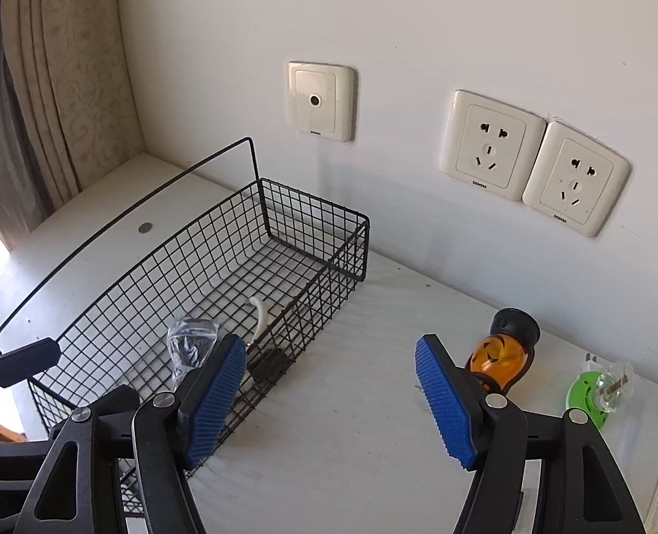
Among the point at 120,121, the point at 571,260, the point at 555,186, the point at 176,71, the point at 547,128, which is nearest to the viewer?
the point at 547,128

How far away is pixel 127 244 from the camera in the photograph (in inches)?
15.73

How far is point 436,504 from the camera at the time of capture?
18.8 cm

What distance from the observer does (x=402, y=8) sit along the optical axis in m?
0.185

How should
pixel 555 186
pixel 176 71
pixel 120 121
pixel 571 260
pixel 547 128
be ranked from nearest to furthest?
pixel 547 128
pixel 555 186
pixel 571 260
pixel 176 71
pixel 120 121

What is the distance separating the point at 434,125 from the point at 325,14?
0.505ft

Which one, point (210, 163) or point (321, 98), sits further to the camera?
point (210, 163)

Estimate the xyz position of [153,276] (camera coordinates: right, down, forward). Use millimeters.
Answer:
(-232, 13, 359)

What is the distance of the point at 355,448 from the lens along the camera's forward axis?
23.0cm

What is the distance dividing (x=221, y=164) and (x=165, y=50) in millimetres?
239

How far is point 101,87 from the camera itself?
0.422 metres

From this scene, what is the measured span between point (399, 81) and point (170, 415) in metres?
0.288

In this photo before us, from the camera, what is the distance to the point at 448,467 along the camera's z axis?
0.688ft

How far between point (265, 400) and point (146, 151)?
651 mm

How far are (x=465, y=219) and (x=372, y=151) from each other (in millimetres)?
120

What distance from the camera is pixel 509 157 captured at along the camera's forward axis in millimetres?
216

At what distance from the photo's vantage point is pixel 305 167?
0.372 m

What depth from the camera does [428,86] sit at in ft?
0.737

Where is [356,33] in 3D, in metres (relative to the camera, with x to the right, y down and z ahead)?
(0.025, -0.216, 0.223)

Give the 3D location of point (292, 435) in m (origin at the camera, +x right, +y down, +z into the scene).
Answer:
(-0.032, 0.147, 0.238)

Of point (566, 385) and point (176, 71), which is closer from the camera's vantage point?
point (566, 385)

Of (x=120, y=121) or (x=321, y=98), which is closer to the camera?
(x=321, y=98)

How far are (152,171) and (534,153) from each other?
645 mm
